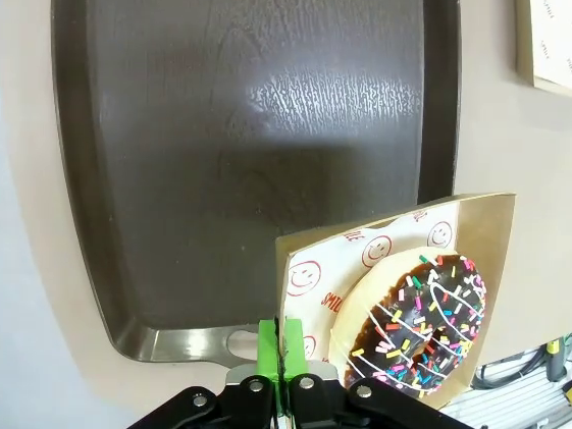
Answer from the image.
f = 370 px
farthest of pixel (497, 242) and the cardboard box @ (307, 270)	pixel (497, 242)
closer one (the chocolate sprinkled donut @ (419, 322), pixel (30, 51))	the chocolate sprinkled donut @ (419, 322)
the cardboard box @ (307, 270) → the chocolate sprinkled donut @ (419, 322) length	2 inches
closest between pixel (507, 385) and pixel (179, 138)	pixel (179, 138)
